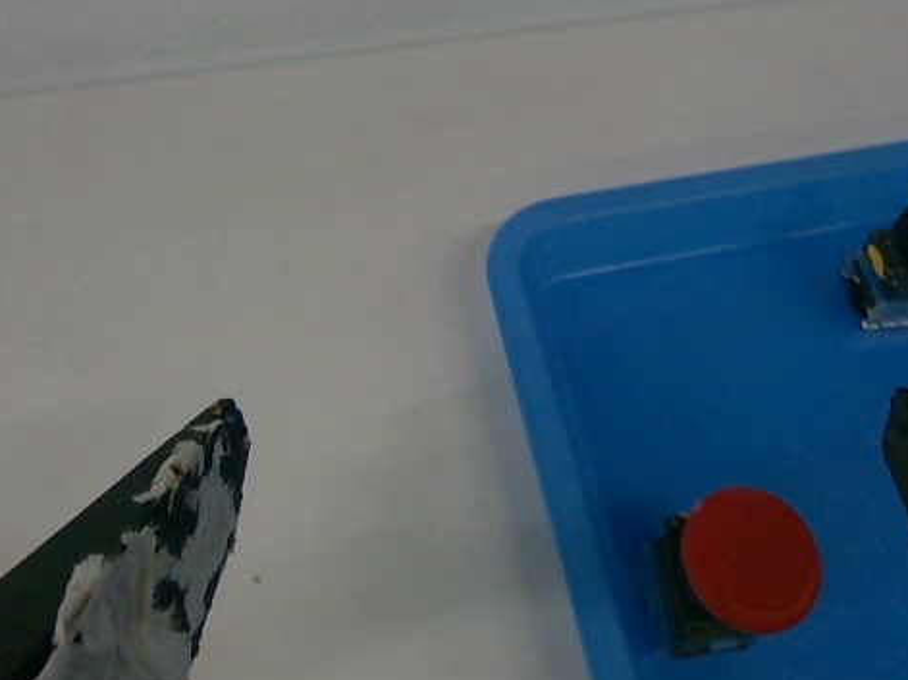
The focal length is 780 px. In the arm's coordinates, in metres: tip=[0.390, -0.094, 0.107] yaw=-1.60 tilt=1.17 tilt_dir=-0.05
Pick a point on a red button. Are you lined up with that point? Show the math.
Red button: pixel (752, 567)
Where the gripper would land if it went straight down: (513, 666)
Error right in the picture ≈ 0.062 m
Error up in the picture ≈ 0.013 m
Picture right, in the arm's axes = (cos(yaw), sin(yaw)) = (cos(-1.60), sin(-1.60)) = (-0.029, -1.000)
Picture up, in the arm's axes = (-sin(yaw), cos(yaw)) = (1.000, -0.029)
Move = error right × picture right + error up × picture up = 0.062 × (-0.029, -1.000) + 0.013 × (1.000, -0.029) = (0.011, -0.062) m
Goal = tip + move = (0.390, -0.094) + (0.011, -0.062) = (0.401, -0.156) m
Length of the move = √(0.011² + (-0.062)²) = 0.063 m
Lined up (within 0.02 m)? 0.063 ≥ 0.02, so no
